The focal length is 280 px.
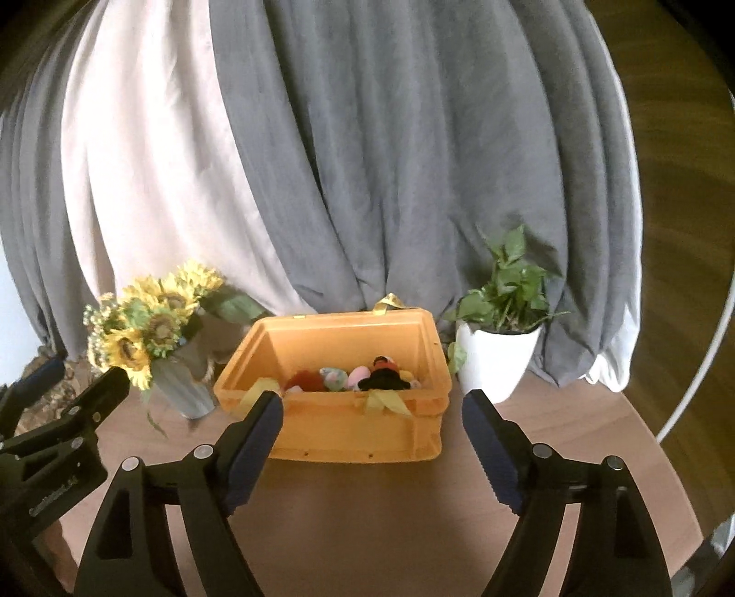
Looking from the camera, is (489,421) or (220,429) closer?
(489,421)

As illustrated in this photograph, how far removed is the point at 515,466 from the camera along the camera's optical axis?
0.06 metres

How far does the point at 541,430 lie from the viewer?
36.7 centimetres

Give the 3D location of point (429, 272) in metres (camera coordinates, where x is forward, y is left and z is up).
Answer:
(0.455, -0.094, 0.072)

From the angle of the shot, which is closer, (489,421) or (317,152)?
(489,421)

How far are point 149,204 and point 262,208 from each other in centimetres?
23.2

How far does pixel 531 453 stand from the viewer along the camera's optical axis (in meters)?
0.07

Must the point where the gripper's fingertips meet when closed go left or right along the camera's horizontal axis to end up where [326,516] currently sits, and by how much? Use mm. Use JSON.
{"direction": "left", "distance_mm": 58}

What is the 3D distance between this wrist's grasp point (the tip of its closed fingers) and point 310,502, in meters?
0.29

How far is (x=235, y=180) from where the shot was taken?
442 mm

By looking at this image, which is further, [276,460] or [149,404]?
[149,404]

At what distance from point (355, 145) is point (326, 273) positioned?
22.4cm

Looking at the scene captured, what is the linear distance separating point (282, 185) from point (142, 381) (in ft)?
1.19

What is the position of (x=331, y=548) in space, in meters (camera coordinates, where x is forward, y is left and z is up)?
(0.251, 0.048, -0.278)

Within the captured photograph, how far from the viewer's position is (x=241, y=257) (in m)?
0.46

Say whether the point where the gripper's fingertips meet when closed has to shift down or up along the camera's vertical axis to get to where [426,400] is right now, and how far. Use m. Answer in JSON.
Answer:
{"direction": "down", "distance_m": 0.054}

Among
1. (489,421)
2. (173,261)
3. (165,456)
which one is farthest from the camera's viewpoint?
(173,261)

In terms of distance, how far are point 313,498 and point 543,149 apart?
58.7 centimetres

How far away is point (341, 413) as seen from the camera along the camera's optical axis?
0.31 meters

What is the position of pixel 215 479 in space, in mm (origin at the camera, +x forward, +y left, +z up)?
(60, 44, -45)

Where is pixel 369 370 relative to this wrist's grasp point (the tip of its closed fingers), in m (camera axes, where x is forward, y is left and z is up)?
(0.356, 0.005, -0.058)

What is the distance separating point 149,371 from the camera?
289mm

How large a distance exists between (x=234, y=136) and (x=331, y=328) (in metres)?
0.40

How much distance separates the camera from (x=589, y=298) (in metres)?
0.35

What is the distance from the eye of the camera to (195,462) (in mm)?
61

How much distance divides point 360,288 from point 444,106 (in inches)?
14.38

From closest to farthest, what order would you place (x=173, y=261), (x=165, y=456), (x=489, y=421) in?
(x=489, y=421) < (x=165, y=456) < (x=173, y=261)
